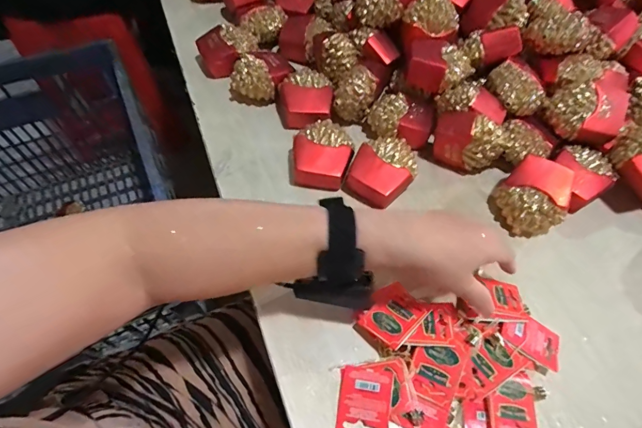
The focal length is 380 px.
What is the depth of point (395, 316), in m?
0.368
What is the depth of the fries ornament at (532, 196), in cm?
43.8
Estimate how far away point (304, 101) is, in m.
0.494
